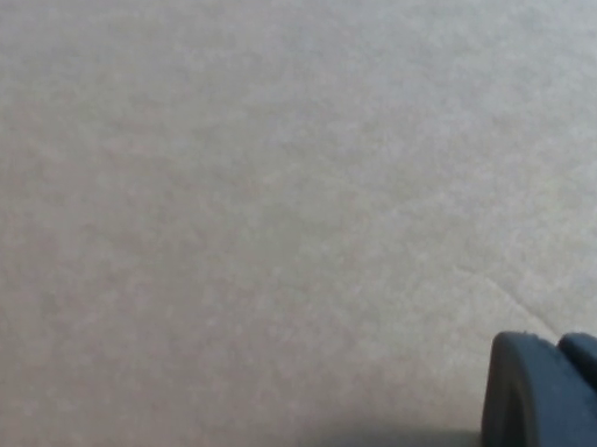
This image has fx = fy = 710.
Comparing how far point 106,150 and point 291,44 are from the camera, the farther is point 291,44.
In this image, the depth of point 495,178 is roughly 16.5 centimetres.
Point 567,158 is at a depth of 17.1 centimetres.
